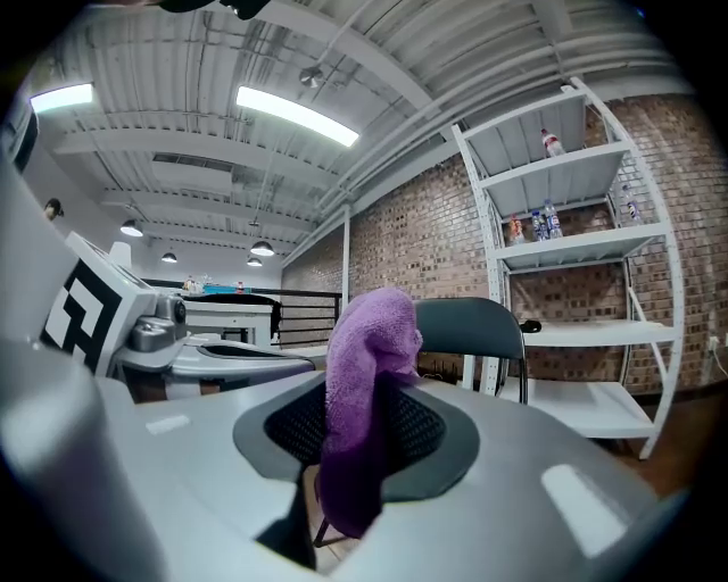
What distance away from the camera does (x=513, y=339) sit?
0.37m

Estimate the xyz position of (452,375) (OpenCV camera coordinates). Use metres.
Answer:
(0.865, 0.834, 1.404)

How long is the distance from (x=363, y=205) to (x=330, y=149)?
40.53 inches

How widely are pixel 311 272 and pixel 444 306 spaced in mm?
4131

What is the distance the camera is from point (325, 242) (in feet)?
12.44

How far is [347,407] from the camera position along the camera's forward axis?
0.231 ft

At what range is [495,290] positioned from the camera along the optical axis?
0.73 m

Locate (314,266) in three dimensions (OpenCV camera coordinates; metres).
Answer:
(-1.142, -0.520, 4.182)

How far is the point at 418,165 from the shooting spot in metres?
1.90

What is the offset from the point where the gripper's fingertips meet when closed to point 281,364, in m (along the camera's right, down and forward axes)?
(-0.051, 0.004, 0.008)

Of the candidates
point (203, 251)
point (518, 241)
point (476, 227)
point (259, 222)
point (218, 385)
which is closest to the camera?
point (218, 385)

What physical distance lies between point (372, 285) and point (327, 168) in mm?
2069

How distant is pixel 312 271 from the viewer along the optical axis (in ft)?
13.99

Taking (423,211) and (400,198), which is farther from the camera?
(400,198)

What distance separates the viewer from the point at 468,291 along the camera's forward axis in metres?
1.41

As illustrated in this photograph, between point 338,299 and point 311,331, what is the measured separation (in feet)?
2.24

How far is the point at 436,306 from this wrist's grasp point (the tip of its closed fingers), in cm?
50.6

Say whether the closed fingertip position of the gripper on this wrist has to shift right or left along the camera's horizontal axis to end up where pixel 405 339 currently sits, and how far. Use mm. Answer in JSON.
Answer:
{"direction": "right", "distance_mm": 32}

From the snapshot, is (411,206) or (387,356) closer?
(387,356)

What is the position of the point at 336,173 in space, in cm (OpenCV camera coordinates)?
(-41.6, -196.6, 262.8)

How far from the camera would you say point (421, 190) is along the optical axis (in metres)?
1.86

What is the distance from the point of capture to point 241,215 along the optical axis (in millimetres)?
3214

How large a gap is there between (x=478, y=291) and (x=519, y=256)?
0.75 m

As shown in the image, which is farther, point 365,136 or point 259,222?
point 259,222

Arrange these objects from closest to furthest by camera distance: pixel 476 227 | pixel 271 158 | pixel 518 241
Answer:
pixel 518 241 < pixel 476 227 < pixel 271 158

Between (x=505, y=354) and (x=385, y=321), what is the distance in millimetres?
498

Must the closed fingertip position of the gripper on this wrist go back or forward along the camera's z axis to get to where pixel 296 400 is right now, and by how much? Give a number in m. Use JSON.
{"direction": "back", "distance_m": 0.043}
